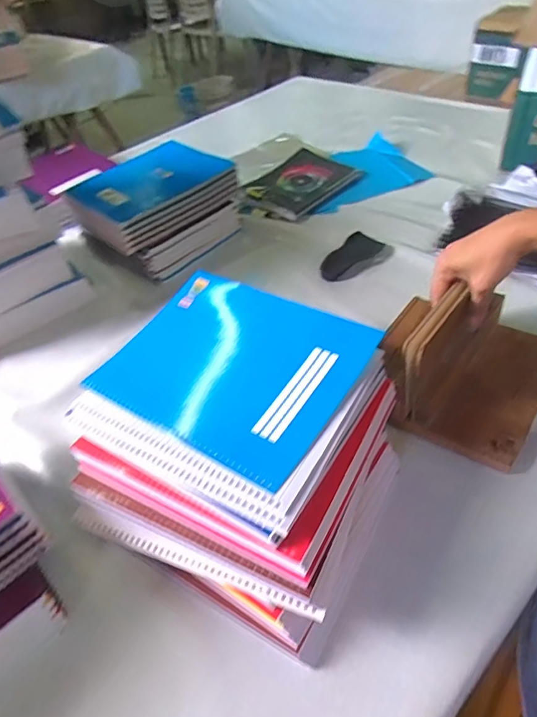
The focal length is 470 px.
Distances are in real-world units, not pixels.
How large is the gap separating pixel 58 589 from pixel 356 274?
57.9cm

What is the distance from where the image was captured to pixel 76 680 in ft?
1.294

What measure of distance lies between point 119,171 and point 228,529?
70.0 cm

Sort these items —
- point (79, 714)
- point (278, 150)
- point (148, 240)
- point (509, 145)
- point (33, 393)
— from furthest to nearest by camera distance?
point (278, 150) > point (509, 145) > point (148, 240) > point (33, 393) > point (79, 714)

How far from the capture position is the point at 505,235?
452 mm

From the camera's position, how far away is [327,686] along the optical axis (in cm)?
37.2

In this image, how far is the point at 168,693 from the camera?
38.4 cm

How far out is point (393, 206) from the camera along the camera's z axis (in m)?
0.864

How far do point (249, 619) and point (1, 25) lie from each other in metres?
2.321

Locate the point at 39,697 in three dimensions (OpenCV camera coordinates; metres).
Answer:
(-0.193, 0.284, 0.385)

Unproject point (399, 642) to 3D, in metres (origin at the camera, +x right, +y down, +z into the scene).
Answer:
(0.109, 0.236, 0.386)

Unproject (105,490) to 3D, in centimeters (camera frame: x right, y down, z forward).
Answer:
(-15.2, 12.4, 43.4)

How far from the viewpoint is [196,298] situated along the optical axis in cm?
54.9

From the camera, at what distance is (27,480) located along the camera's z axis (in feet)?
1.734

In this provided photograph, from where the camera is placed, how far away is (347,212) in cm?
87.0

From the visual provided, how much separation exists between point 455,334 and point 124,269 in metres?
0.578

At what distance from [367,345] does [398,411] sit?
0.118 m

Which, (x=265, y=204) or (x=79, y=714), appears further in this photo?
(x=265, y=204)

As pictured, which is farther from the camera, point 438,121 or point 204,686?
point 438,121

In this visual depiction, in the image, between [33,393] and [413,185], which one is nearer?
[33,393]

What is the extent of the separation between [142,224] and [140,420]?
1.410 ft

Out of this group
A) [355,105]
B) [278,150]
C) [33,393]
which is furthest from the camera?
[355,105]

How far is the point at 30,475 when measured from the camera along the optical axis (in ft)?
1.752
